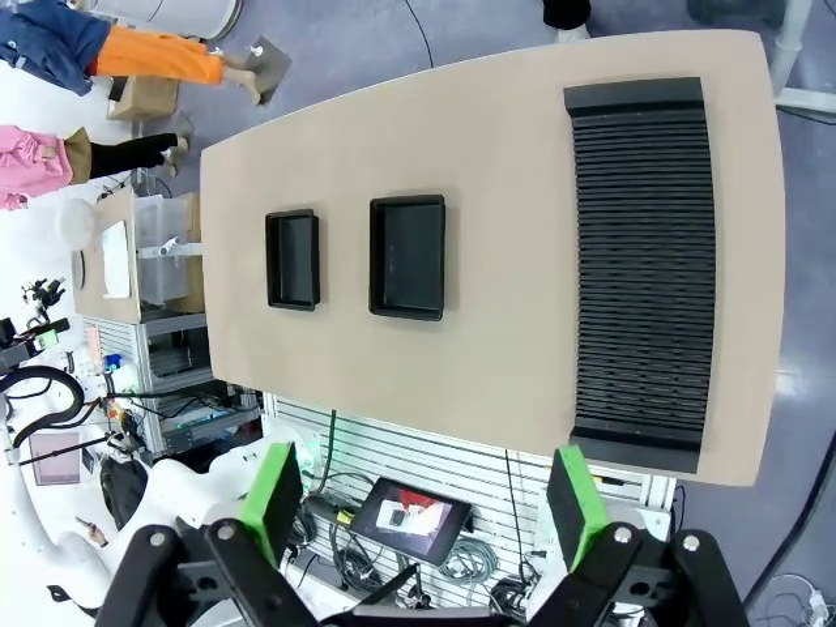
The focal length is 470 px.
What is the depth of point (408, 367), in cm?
78.3
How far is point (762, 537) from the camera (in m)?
1.190
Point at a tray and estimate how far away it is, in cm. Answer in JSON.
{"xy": [291, 229], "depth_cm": 89.3}
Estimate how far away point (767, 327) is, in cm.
46.1
